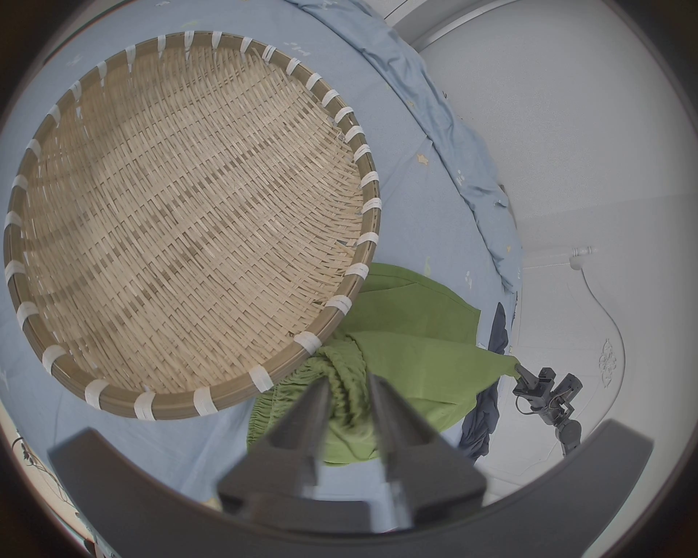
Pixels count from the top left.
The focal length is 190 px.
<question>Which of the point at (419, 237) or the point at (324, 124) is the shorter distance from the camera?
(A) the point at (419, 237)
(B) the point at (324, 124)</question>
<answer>(B)</answer>
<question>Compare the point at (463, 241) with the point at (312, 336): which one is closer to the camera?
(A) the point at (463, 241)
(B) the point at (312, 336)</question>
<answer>(B)</answer>
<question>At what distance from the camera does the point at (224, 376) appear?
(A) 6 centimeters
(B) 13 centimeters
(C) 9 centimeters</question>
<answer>(C)</answer>
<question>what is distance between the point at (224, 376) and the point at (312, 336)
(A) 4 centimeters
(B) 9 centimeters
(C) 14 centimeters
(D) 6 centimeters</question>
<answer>(D)</answer>
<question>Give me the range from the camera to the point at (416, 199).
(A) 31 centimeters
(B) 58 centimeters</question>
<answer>(A)</answer>
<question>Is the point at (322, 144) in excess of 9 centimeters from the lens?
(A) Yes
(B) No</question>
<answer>(A)</answer>
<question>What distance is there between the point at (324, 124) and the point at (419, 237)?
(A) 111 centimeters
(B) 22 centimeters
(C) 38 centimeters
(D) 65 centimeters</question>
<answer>(B)</answer>
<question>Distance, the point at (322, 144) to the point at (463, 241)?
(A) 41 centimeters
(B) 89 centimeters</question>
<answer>(A)</answer>
